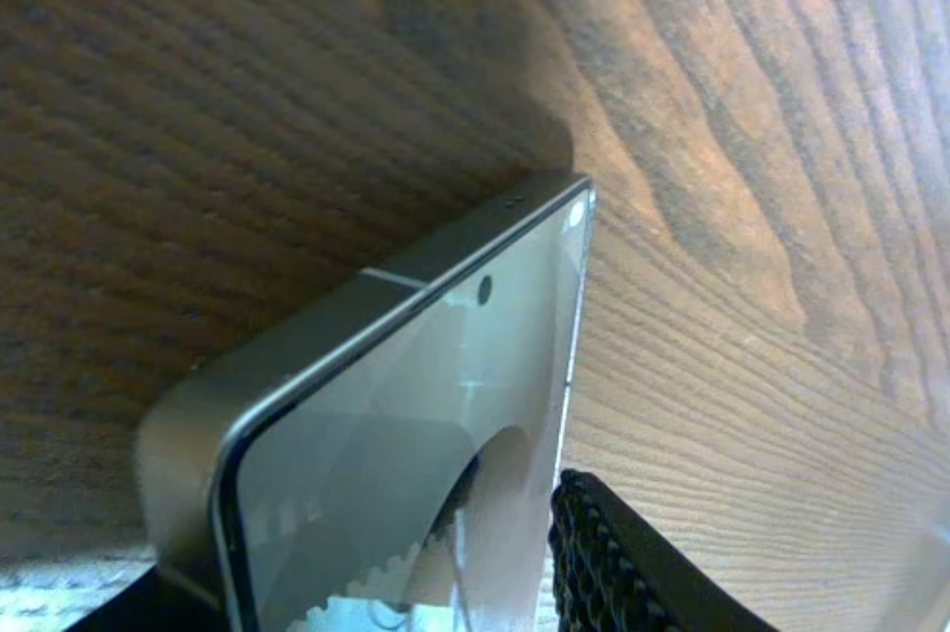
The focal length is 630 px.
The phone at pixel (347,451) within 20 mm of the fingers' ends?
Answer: No.
